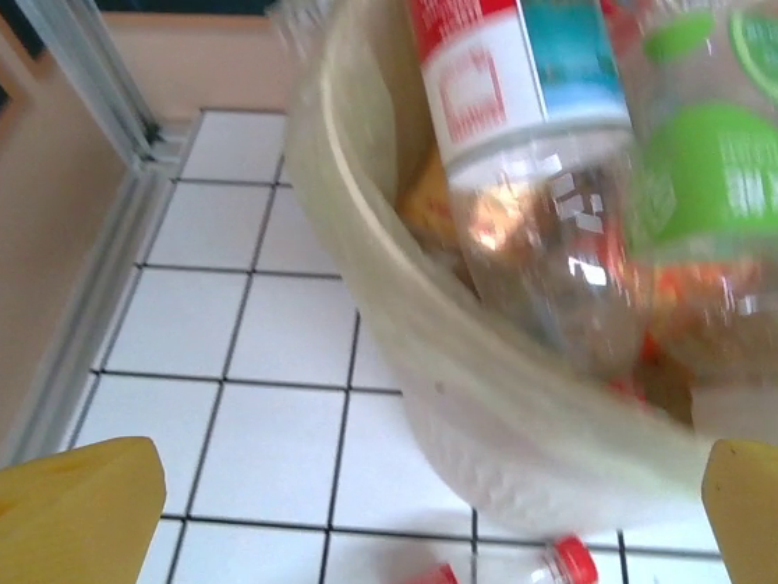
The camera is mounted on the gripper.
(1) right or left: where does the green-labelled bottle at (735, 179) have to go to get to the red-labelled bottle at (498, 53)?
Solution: left
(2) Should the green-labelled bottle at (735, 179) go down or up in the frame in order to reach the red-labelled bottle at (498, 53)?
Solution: up
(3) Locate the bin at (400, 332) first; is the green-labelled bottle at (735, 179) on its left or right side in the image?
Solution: right
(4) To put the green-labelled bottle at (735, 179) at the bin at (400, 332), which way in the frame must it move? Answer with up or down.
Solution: down
